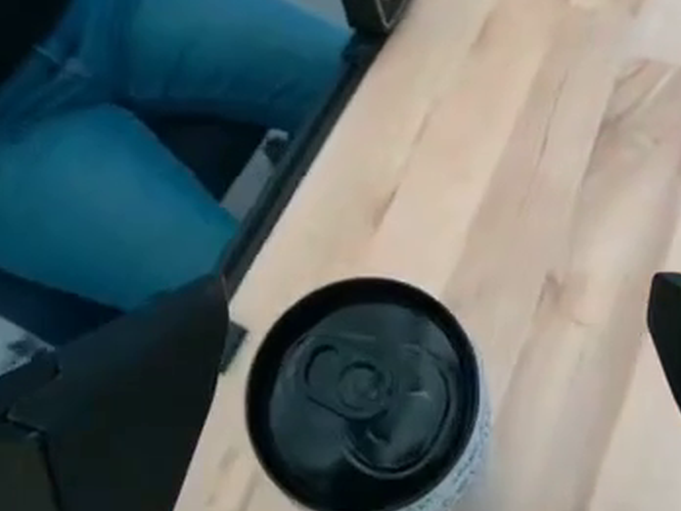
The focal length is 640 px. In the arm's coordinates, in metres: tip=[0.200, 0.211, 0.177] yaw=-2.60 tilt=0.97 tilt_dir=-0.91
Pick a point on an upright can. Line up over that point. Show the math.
Upright can: at (361, 402)
Going straight down, the gripper lands at: (466, 375)
Offset right in the picture ≈ -0.023 m
Offset up in the picture ≈ -0.006 m
Picture right, in the arm's axes = (cos(yaw), sin(yaw)) = (cos(-2.60), sin(-2.60)) = (-0.857, -0.516)
Picture up, in the arm's axes = (-sin(yaw), cos(yaw)) = (0.516, -0.857)
Move = offset right × picture right + offset up × picture up = -0.023 × (-0.857, -0.516) + (-0.006) × (0.516, -0.857) = (0.017, 0.017) m
Target = tip + move = (0.200, 0.211) + (0.017, 0.017) = (0.217, 0.228) m
Length of the move = √(0.017² + 0.017²) = 0.024 m
Lined up before the move (within 0.02 m)? 0.024 ≥ 0.02, so no
